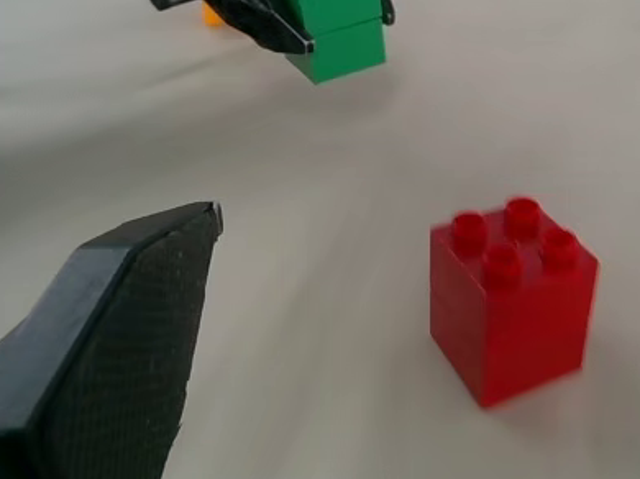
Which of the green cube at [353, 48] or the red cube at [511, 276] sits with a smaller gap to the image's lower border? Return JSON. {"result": "the red cube"}
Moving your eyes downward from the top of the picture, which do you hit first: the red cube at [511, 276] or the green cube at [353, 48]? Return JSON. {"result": "the green cube"}
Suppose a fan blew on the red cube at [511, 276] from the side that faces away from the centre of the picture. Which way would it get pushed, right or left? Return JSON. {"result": "left"}
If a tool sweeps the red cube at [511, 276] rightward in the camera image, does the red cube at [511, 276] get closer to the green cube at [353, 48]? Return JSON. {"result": "no"}
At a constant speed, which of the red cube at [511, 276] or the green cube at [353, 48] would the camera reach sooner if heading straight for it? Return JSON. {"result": "the red cube"}
